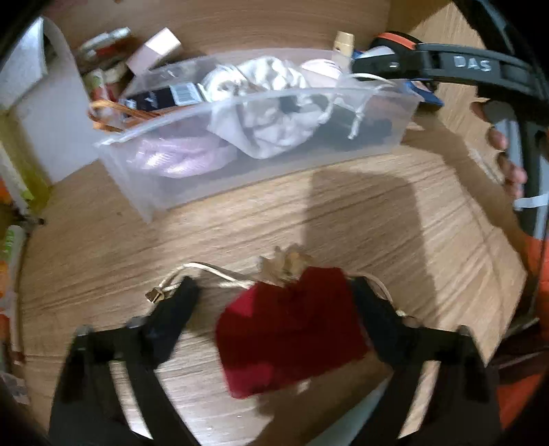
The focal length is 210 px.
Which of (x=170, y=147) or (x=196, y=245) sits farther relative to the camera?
(x=196, y=245)

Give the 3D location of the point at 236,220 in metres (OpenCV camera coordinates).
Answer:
(-0.026, -0.001, 0.144)

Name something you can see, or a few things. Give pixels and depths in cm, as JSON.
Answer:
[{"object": "red drawstring pouch", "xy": [291, 330], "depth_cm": 9.9}]

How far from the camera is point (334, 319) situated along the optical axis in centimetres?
9.9

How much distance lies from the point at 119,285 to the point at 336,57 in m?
0.342

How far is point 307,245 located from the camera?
134 millimetres

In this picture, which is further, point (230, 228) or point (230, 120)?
point (230, 228)

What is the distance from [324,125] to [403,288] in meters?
0.126

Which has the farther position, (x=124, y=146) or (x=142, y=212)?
(x=142, y=212)

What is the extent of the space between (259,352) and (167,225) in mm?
107

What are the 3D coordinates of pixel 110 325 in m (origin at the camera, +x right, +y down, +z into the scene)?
(-0.109, 0.069, 0.096)

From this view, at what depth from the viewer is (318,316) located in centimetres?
10.0

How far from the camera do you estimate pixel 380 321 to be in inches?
2.84

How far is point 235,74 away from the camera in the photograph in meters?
0.091

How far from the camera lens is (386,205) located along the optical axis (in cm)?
15.4

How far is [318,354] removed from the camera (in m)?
0.091

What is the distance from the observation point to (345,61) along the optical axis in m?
0.203

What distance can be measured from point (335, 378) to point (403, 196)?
154mm
